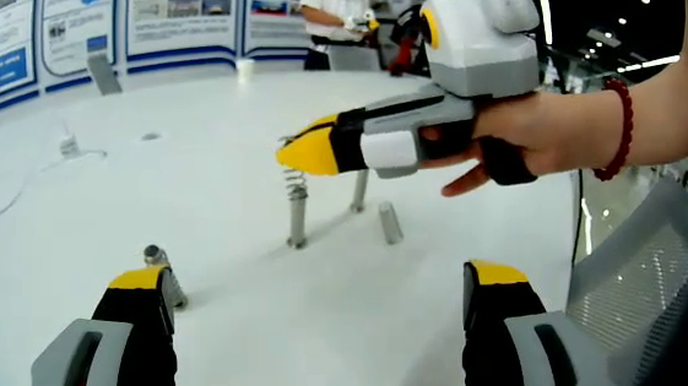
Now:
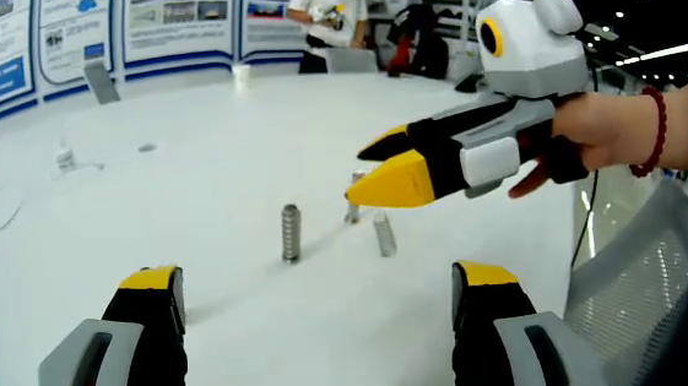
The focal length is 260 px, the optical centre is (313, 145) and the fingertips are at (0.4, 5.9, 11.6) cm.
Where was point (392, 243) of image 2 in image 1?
[398, 232]
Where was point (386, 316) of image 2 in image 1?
[392, 304]
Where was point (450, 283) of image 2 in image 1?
[461, 281]
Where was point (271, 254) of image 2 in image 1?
[274, 240]
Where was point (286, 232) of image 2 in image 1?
[293, 216]
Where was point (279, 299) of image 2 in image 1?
[282, 284]
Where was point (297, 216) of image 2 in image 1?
[303, 200]
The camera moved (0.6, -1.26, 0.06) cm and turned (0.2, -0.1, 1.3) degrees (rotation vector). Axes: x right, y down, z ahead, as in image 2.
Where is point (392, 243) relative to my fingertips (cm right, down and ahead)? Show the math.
Match in image 1: (398, 232)
Lens distortion: too large to triangulate
Depth: about 22.6 cm
Right of the camera: about 7.5 cm
Down from the camera: about 9.3 cm
Offset = (right, down, depth) - fingertips = (7.5, 9.3, 22.6) - (0.4, 5.9, 11.6) = (7.1, 3.4, 11.0) cm
Would closing now pinch that exact spot? no
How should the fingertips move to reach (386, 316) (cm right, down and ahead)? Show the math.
Match in image 1: (392, 304)
Lens distortion: too large to triangulate
Depth: about 16.1 cm
Right of the camera: about 5.6 cm
Down from the camera: about 13.0 cm
Offset = (right, down, depth) - fingertips = (5.6, 13.0, 16.1) - (0.4, 5.9, 11.6) = (5.2, 7.1, 4.5) cm
Would closing now pinch that exact spot? no
